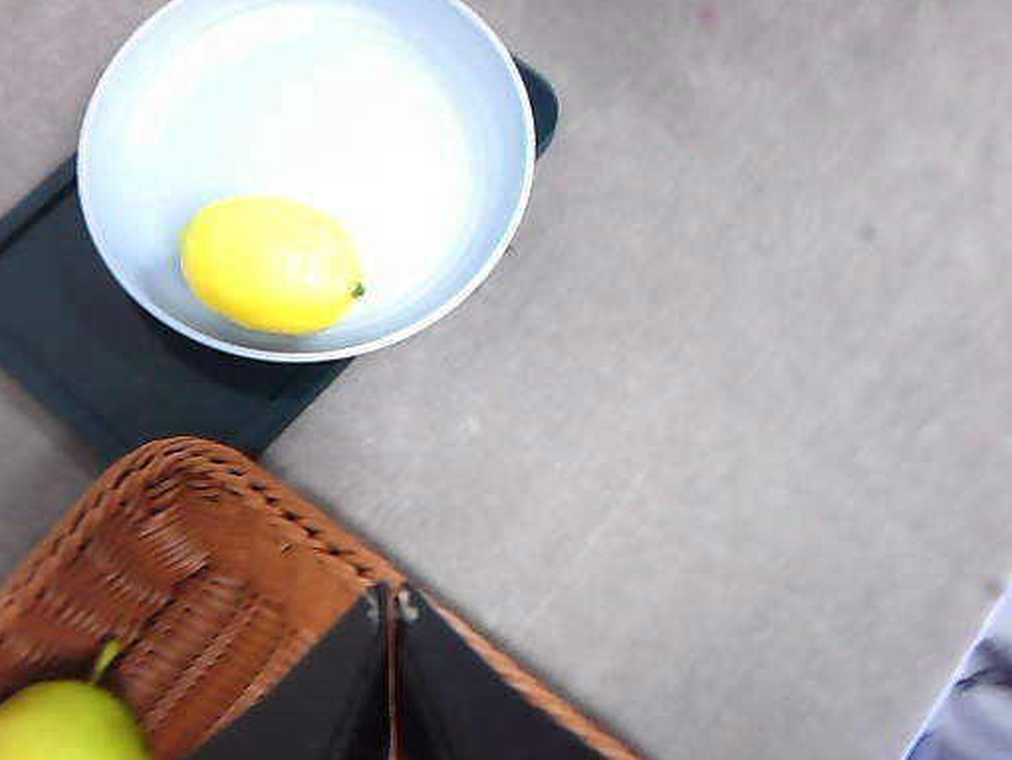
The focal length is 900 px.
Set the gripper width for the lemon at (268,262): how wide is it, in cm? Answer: 7.5 cm.
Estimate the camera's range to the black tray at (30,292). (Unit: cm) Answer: 42.1 cm.
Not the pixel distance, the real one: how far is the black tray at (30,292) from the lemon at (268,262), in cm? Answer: 13.3 cm.
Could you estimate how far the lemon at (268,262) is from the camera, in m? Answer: 0.361 m.
